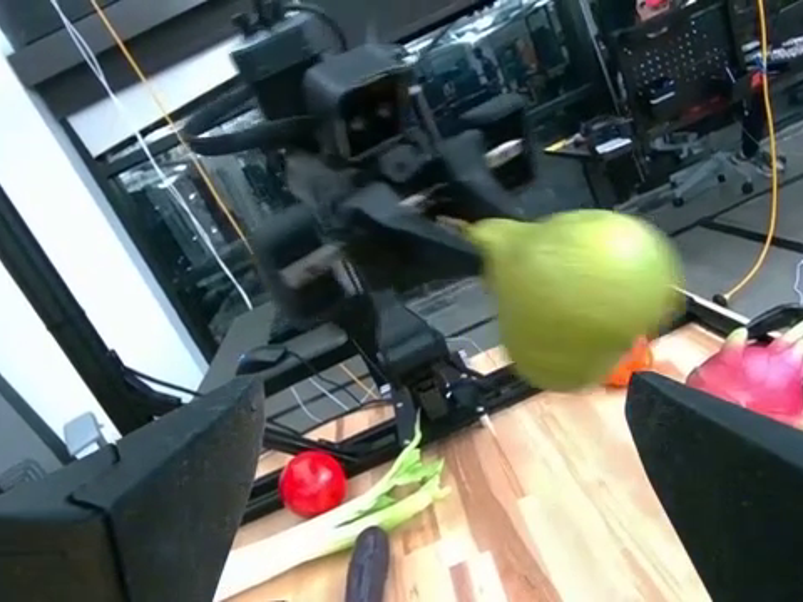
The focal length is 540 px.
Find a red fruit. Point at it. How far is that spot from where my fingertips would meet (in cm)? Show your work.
Where the fingertips would meet: pixel (454, 392), depth ≈ 10.9 cm
Red fruit: pixel (311, 477), depth ≈ 66.0 cm
Ahead = object depth − fingertip depth = 66.0 − 10.9 = 55.1 cm
Right of the fingertips ≈ -12.0 cm
Down from the fingertips ≈ 19.8 cm
Total distance = √(ahead² + right² + down²) = √(55.1² + (-12.0)² + 19.8²) = 59.8 cm
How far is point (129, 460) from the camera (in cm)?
6.8
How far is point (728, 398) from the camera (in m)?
0.468
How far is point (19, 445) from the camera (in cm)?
172.3
